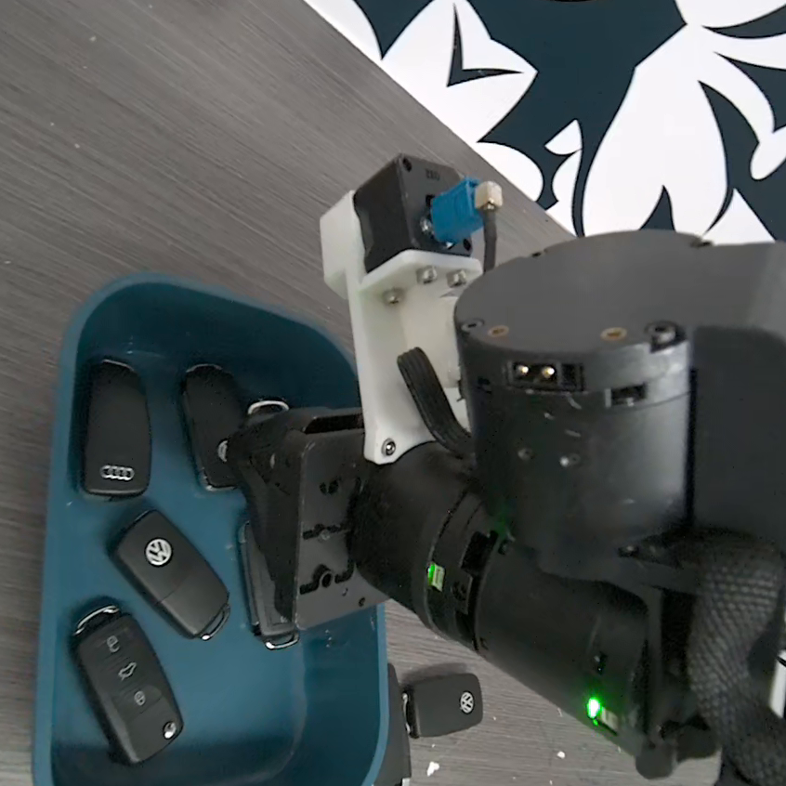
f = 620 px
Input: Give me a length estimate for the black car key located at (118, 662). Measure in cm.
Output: 7.0 centimetres
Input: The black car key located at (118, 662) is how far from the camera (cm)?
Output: 29.2 centimetres
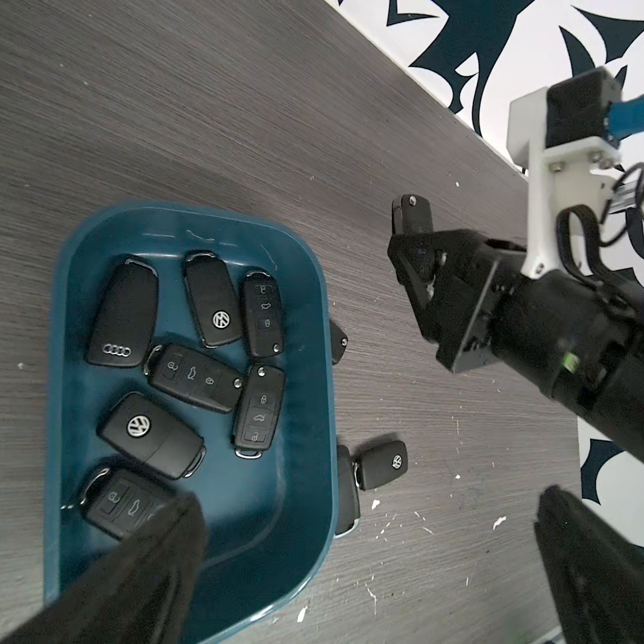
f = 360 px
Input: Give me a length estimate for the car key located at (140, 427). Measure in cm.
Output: 6.6 centimetres
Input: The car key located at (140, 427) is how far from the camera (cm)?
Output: 23.5 centimetres
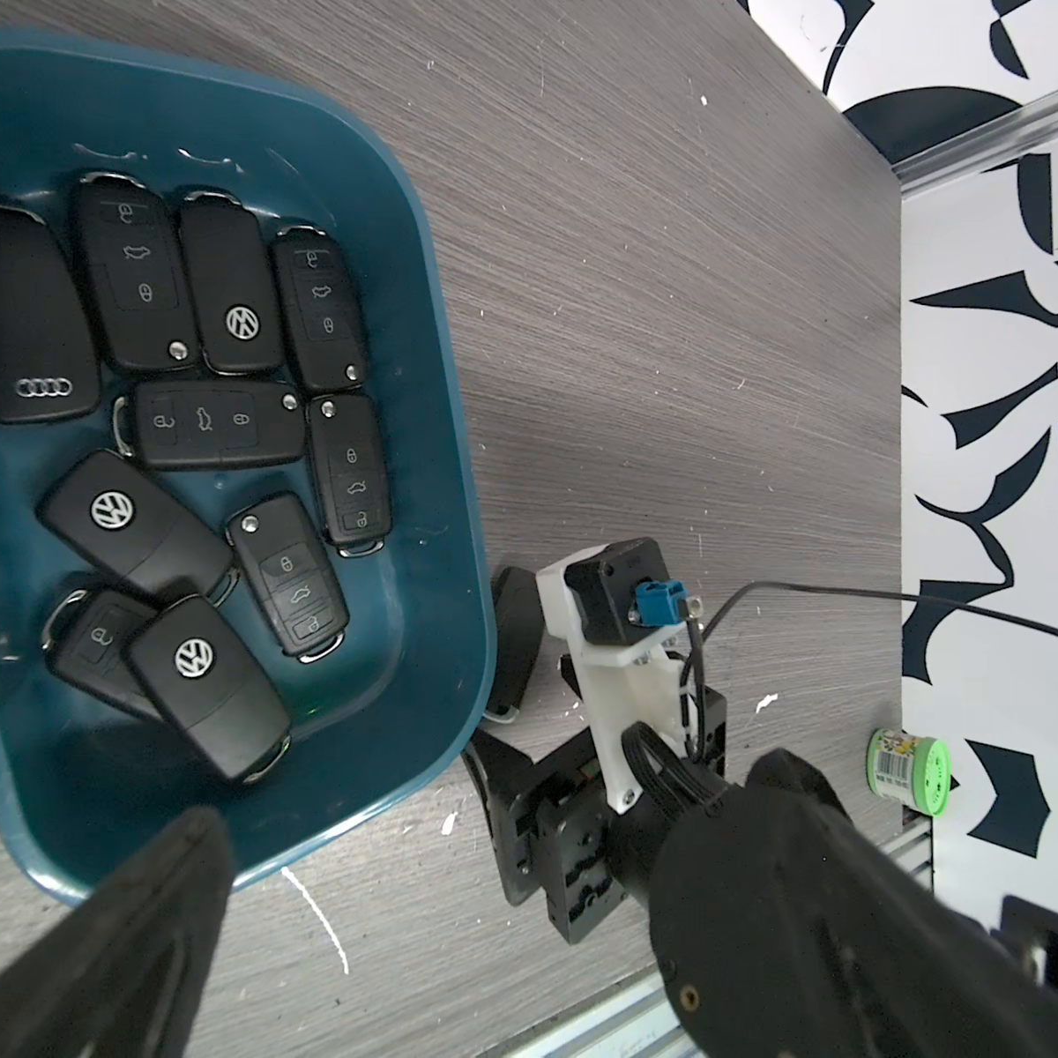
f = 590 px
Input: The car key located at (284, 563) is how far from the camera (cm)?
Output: 24.1 centimetres
